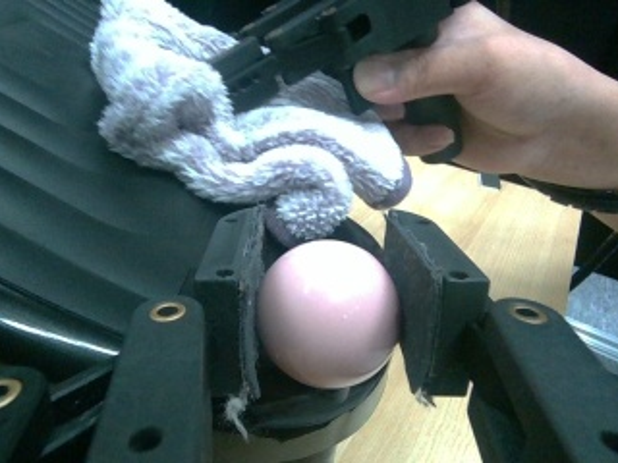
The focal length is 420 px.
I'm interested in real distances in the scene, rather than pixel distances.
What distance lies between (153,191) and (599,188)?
0.23m

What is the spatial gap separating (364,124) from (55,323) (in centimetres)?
14.5

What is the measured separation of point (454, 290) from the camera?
0.07 m

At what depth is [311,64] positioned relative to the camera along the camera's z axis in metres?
0.16

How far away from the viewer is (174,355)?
59mm

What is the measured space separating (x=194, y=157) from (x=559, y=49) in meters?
0.17

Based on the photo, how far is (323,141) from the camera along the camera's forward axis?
6.55 inches

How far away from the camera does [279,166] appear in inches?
6.23

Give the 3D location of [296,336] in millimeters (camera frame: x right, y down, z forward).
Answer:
(-3, 21, 84)

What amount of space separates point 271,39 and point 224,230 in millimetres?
97

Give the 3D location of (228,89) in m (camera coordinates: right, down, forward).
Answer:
(-0.031, -0.055, 0.162)

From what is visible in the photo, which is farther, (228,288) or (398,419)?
(398,419)

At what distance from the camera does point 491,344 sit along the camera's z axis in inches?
2.69

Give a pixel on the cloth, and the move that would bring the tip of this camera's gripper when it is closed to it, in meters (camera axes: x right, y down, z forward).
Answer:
[261,145], offset (-0.021, -0.041, 0.048)

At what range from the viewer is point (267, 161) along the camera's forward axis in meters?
0.16

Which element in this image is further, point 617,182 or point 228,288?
point 617,182

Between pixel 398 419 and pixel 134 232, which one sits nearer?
pixel 134 232

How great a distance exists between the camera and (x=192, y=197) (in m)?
0.16

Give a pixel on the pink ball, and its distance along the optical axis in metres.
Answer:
[329,315], 0.083 metres
